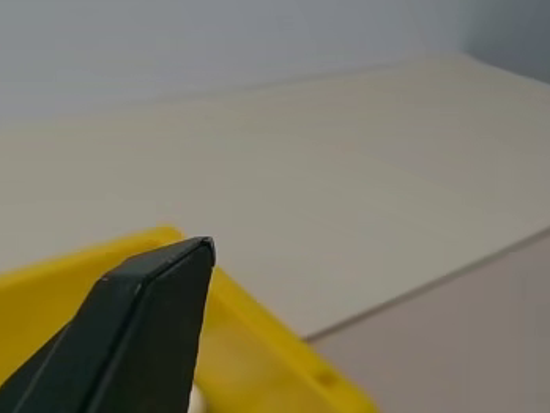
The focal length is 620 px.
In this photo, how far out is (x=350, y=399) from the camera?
0.178m

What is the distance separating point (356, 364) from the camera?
0.303m

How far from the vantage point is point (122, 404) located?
68mm

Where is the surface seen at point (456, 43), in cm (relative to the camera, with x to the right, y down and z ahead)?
(23.4, -21.1, 78.7)

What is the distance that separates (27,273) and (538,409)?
225 millimetres

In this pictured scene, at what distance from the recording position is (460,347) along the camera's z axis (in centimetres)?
31.3

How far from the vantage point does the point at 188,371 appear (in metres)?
0.090

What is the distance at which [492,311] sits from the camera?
342 mm

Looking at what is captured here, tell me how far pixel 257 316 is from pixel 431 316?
15.4 cm

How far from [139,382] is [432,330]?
0.912 feet

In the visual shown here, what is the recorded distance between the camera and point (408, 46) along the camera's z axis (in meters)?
0.753

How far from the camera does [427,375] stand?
29.5 centimetres

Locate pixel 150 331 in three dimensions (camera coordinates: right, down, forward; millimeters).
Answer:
(-15, 15, 76)

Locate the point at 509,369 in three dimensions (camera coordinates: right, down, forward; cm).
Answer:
(11.7, 8.2, 29.7)

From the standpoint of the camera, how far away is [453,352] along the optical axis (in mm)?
311
